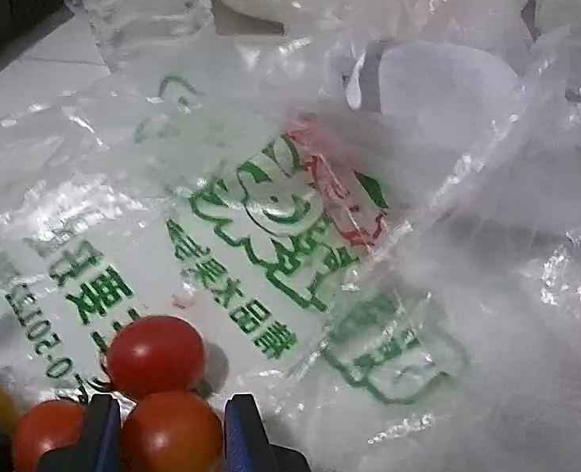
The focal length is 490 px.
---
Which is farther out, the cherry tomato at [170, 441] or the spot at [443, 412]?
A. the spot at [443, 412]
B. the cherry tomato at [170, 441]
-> A.
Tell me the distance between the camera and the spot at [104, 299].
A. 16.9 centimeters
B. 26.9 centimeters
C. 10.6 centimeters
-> A.
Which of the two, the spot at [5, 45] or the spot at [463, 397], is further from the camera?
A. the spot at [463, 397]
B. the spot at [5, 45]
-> B.
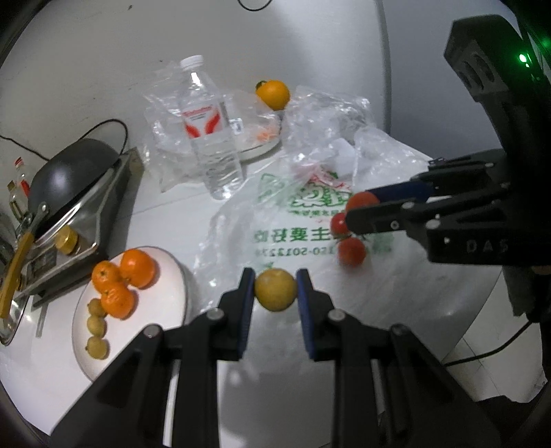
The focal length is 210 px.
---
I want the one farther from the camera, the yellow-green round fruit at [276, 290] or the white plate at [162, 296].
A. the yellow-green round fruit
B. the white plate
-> B.
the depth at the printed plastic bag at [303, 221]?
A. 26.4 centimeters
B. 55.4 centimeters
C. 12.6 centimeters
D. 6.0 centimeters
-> A.
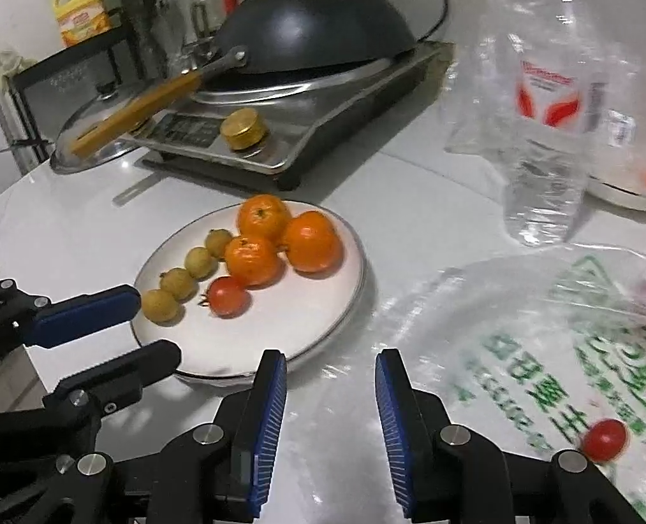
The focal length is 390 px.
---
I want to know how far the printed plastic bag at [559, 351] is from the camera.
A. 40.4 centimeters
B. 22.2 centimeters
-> B.
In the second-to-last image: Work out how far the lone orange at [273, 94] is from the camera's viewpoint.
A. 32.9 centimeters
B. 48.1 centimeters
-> B.
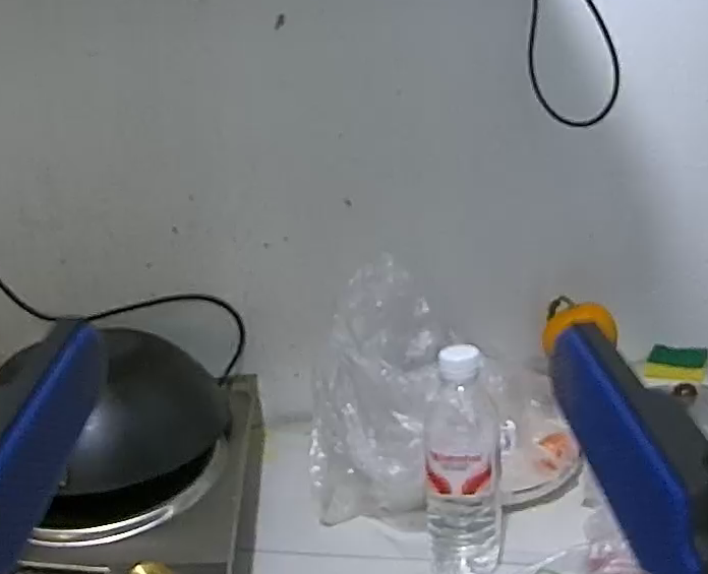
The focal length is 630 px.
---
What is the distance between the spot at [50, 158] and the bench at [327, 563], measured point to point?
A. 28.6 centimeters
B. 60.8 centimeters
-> B.
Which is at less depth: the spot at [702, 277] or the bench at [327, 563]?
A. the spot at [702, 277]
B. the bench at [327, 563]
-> B.
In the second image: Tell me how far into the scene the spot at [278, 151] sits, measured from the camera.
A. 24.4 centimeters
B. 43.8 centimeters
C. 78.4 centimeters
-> B.
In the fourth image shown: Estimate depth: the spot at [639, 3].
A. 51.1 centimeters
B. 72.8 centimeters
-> B.
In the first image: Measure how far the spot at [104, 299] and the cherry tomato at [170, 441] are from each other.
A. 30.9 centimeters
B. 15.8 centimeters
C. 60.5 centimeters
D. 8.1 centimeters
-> D.
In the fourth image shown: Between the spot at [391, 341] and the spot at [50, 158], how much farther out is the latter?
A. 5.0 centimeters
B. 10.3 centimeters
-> B.
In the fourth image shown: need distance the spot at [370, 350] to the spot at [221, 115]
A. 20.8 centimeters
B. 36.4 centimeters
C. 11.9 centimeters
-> B.
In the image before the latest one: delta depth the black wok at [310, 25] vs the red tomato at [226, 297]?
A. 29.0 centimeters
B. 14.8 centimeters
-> B.
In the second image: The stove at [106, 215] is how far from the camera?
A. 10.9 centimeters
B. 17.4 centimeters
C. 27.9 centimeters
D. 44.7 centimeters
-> C.
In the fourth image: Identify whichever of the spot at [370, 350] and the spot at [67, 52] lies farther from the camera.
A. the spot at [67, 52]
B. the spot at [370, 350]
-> A.
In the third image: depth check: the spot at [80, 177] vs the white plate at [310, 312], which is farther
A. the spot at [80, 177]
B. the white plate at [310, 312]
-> A.
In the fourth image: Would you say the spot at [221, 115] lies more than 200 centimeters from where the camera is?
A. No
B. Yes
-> A.
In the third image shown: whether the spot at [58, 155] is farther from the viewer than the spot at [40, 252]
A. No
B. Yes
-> B.
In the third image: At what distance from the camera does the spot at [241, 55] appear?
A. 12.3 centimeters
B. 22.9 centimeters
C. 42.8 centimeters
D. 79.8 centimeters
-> C.
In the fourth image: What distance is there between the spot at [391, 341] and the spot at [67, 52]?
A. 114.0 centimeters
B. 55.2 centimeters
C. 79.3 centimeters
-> B.
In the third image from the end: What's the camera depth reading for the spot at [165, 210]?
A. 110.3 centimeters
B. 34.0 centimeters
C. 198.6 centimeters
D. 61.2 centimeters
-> B.
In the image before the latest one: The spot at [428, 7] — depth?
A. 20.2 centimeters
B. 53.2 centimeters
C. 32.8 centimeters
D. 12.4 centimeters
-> B.
